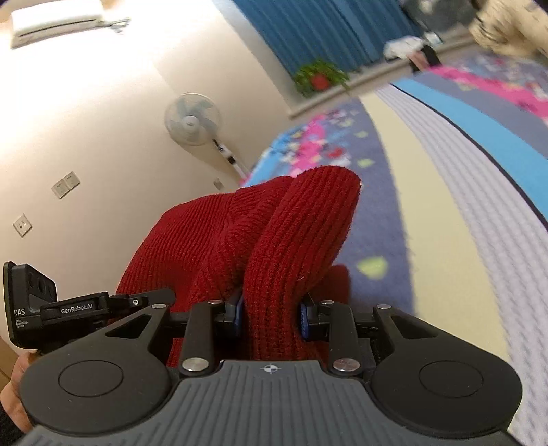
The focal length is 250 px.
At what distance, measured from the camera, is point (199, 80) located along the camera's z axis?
1861mm

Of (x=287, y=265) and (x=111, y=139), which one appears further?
(x=111, y=139)

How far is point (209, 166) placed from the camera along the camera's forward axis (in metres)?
2.140

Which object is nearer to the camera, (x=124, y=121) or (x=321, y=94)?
(x=124, y=121)

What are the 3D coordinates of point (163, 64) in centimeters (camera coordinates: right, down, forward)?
(-99.6, -149.3, 182.3)

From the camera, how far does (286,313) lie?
0.101 meters

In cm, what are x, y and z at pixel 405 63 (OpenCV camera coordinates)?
(96.0, -119.7, 138.5)

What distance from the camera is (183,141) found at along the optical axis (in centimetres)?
190.7

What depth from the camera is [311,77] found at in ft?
5.954

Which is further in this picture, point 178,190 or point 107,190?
point 178,190

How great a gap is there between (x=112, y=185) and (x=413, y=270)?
162.6cm

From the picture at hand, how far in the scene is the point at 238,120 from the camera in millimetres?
2006

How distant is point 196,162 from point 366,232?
74.58 inches

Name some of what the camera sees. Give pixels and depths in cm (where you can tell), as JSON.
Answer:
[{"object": "standing fan", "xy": [192, 120], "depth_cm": 174.5}, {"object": "red knitted garment", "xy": [274, 247]}]

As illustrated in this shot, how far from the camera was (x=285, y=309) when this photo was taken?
0.101m

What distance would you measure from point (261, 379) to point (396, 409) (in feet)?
0.102

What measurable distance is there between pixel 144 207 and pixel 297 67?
193.6cm

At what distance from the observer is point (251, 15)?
6.264 feet
